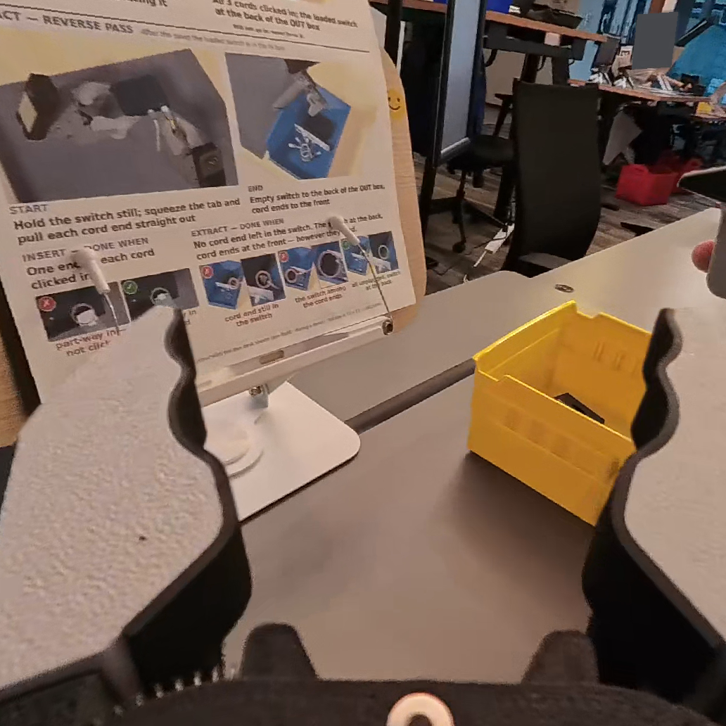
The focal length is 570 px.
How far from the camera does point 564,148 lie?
148.1 centimetres

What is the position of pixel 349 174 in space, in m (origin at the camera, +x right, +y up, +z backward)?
(-0.008, 0.144, -0.427)

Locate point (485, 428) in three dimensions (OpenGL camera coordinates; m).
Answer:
(0.115, -0.059, -0.513)

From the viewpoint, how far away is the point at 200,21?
344 mm

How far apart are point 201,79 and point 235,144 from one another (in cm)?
4.0

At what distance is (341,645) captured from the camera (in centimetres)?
37.3

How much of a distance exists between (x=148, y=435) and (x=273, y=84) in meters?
0.348

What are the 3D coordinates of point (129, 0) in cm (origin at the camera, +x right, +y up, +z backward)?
(-12.5, 20.0, -31.7)

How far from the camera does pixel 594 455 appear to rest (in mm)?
437

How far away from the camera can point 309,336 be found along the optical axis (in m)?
0.412

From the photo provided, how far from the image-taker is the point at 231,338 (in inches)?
14.69

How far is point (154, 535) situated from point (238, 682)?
0.99 inches

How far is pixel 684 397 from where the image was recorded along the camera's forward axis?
89 millimetres

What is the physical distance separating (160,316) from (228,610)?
6.4 centimetres

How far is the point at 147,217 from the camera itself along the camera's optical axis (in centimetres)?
33.6

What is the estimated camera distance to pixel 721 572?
0.210ft
